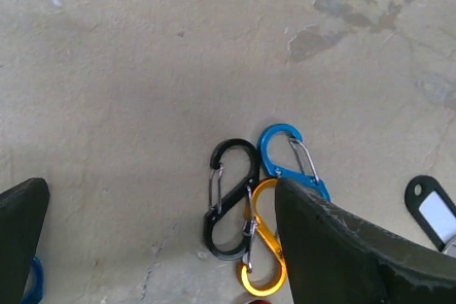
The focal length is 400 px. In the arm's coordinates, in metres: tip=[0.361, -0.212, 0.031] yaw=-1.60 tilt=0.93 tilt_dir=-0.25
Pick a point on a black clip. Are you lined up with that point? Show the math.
Black clip: pixel (218, 209)
Spot straight below the gripper: (149, 183)
Error right in the picture ≈ 0.029 m
Error up in the picture ≈ -0.012 m
Picture right, in the arm's axes = (cos(yaw), sin(yaw)) = (cos(-1.60), sin(-1.60)) = (-0.029, -1.000)
Picture up, in the arm's axes = (-sin(yaw), cos(yaw)) = (1.000, -0.029)
Move = error right × picture right + error up × picture up = 0.029 × (-0.029, -1.000) + (-0.012) × (1.000, -0.029) = (-0.013, -0.029) m
New position = tip + move = (0.361, -0.212) + (-0.013, -0.029) = (0.348, -0.241) m
Distance to move = √((-0.013)² + (-0.029)²) = 0.032 m
Lined up (within 0.02 m)? 0.032 ≥ 0.02, so no
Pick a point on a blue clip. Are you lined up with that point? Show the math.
Blue clip: pixel (33, 297)
Spot straight below the gripper: (149, 183)
Error right in the picture ≈ -0.045 m
Error up in the picture ≈ -0.041 m
Picture right, in the arm's axes = (cos(yaw), sin(yaw)) = (cos(-1.60), sin(-1.60)) = (-0.029, -1.000)
Picture up, in the arm's axes = (-sin(yaw), cos(yaw)) = (1.000, -0.029)
Move = error right × picture right + error up × picture up = -0.045 × (-0.029, -1.000) + (-0.041) × (1.000, -0.029) = (-0.040, 0.046) m
New position = tip + move = (0.361, -0.212) + (-0.040, 0.046) = (0.321, -0.166) m
Distance to move = √((-0.040)² + 0.046²) = 0.061 m
Lined up (within 0.02 m)? 0.061 ≥ 0.02, so no
